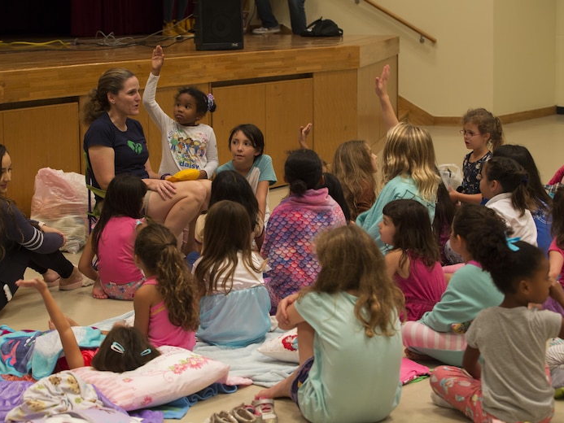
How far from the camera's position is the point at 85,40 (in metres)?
8.33

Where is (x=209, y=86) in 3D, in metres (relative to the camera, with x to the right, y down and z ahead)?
(-0.50, -0.87, 5.97)

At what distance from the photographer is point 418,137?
12.8 ft

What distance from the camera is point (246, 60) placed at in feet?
20.1

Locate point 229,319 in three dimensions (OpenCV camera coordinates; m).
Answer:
(-0.21, 0.42, 3.35)

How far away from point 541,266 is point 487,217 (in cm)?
26

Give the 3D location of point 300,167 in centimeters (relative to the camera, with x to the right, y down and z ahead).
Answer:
(8, -18, 359)

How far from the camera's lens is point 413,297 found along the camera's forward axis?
339 centimetres

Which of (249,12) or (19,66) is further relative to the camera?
(249,12)

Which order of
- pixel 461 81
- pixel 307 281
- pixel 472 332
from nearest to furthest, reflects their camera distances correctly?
pixel 472 332 → pixel 307 281 → pixel 461 81

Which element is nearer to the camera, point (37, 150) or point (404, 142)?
point (404, 142)

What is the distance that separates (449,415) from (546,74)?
7953mm

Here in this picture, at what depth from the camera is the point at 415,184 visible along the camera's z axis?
12.6 feet

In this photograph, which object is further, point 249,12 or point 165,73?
point 249,12

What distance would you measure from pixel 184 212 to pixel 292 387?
1743 millimetres

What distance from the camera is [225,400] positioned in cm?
294

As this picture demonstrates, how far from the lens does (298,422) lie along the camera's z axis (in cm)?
272

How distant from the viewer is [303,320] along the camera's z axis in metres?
2.77

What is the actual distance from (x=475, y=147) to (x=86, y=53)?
3203 mm

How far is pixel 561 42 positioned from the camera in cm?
999

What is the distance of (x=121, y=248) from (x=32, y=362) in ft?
3.04

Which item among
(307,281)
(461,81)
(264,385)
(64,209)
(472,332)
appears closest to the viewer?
(472,332)

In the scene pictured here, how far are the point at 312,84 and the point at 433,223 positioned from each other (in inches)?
112
